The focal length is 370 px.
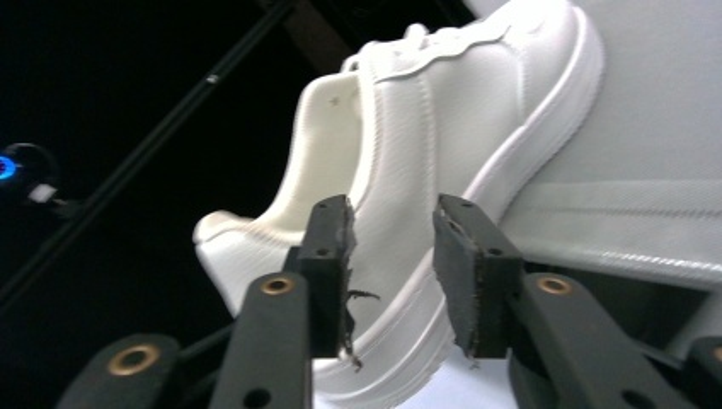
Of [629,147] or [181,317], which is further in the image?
[181,317]

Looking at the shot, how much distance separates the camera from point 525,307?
0.069m

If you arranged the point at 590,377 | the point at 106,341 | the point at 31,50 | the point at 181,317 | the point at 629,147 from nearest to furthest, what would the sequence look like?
1. the point at 590,377
2. the point at 629,147
3. the point at 31,50
4. the point at 106,341
5. the point at 181,317

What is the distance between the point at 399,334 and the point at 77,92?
43.96 inches

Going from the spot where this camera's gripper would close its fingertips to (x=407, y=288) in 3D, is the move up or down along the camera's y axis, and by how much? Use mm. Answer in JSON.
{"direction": "down", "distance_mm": 27}

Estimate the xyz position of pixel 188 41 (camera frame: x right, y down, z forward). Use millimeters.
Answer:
(-493, -465, 1054)

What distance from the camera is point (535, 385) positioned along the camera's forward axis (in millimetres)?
65

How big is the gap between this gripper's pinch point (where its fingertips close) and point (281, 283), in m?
0.046

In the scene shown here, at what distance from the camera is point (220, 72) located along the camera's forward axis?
107.1 centimetres

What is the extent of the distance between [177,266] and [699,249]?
1199mm

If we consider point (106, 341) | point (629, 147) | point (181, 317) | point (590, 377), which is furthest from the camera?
point (181, 317)

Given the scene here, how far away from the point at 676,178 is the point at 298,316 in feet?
0.507

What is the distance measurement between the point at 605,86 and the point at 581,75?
14mm

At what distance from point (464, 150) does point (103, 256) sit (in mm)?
1124

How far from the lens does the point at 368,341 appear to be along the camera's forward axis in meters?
0.149

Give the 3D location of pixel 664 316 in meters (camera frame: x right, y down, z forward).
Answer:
(0.205, 0.075, 0.247)

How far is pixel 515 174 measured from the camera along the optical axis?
0.593ft

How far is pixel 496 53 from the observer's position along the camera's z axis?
0.179 m

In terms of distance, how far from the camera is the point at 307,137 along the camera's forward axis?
0.597ft

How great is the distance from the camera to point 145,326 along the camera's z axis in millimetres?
1069

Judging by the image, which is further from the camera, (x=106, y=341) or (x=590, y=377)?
(x=106, y=341)

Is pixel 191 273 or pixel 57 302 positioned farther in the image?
pixel 191 273

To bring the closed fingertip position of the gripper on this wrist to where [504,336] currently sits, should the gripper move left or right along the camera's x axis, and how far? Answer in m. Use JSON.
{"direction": "right", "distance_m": 0.022}

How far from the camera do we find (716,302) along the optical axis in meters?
0.255

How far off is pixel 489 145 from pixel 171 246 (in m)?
1.119

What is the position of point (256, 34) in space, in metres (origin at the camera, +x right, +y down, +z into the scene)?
(-0.321, -0.522, 1.139)

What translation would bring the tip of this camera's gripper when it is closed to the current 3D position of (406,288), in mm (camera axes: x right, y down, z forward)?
(9, 27, 33)
